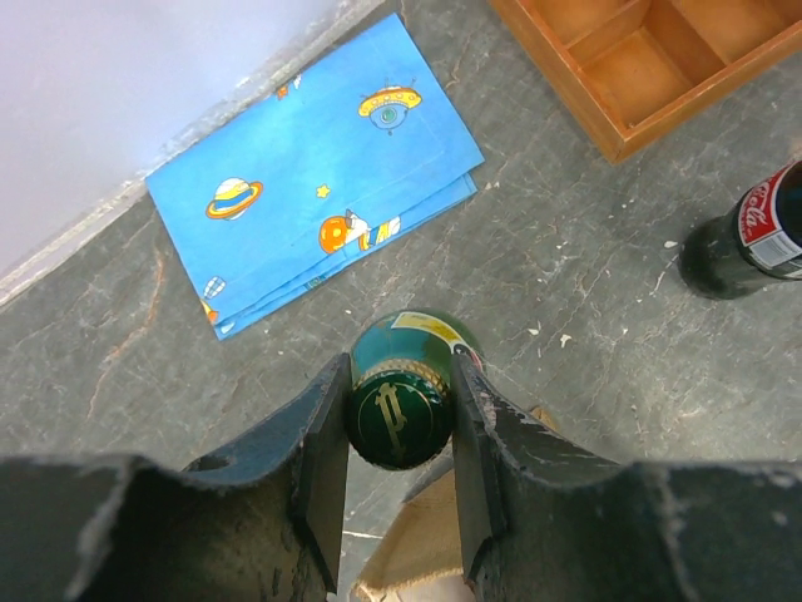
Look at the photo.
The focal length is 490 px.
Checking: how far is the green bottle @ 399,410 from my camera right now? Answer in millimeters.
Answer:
The depth is 119 millimeters.
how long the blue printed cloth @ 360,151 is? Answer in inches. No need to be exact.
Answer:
I'd guess 11 inches.
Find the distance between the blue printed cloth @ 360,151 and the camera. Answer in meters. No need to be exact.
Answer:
Roughly 0.44 meters.
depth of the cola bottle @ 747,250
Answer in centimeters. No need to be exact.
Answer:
I'd estimate 27 centimeters.
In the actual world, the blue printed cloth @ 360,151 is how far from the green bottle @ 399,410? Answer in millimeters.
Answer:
About 358 millimeters apart.
